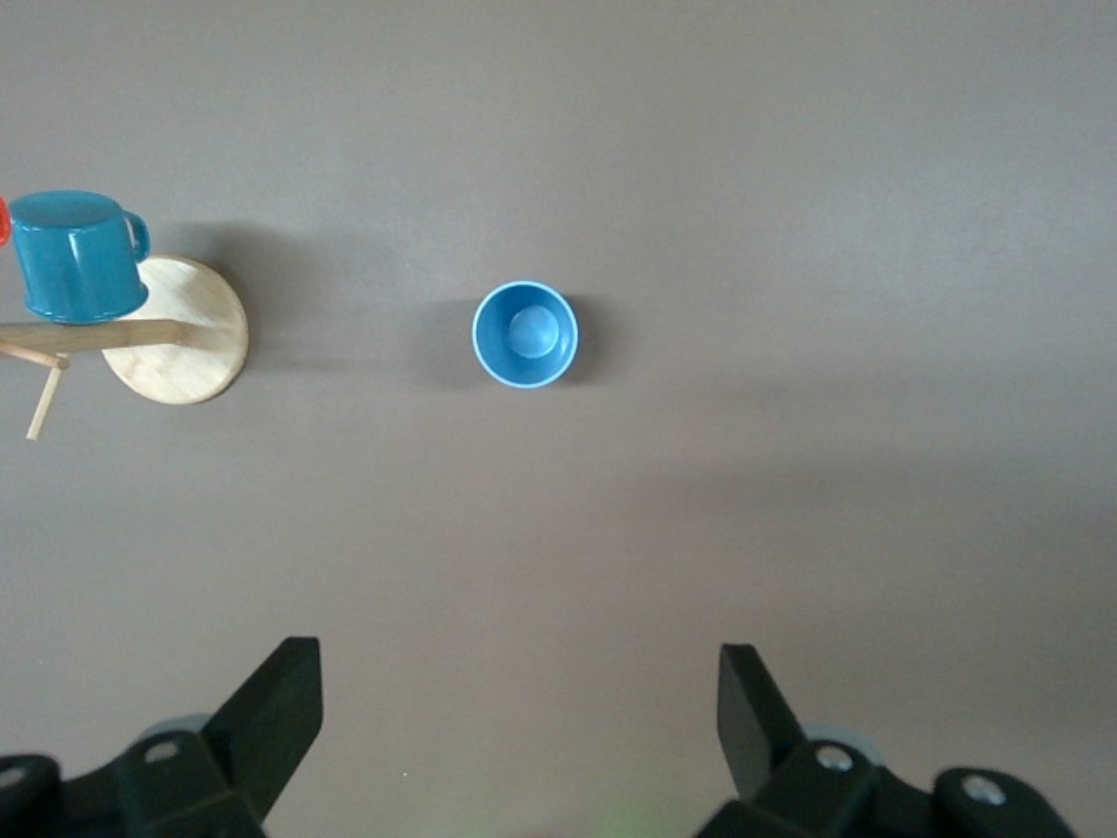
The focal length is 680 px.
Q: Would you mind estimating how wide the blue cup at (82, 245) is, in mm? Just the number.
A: 93
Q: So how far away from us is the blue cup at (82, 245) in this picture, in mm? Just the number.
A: 444
